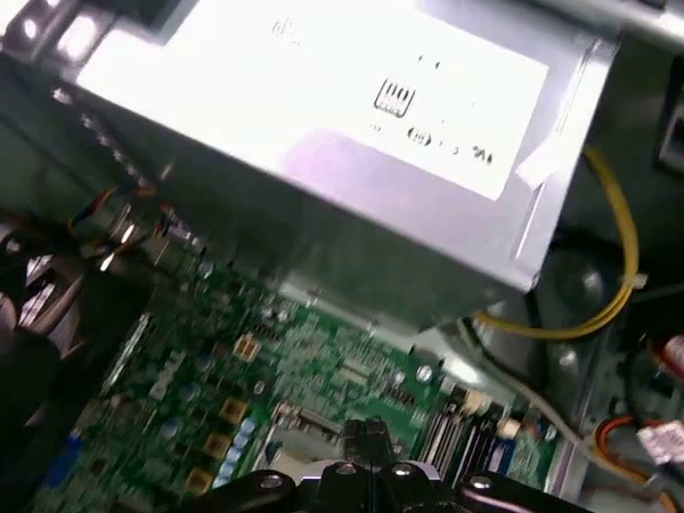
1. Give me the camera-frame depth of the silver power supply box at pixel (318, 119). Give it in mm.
Maybe 119mm.
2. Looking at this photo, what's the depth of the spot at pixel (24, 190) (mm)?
The camera is 153mm from the spot at pixel (24, 190).
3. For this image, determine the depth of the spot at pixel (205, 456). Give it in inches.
Roughly 8.8in from the viewpoint.
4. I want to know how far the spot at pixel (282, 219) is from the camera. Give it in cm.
It's 14.8cm away.
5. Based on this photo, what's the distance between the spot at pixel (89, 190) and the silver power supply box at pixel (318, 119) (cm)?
approx 11.5cm
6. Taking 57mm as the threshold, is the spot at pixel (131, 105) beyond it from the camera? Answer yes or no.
Yes
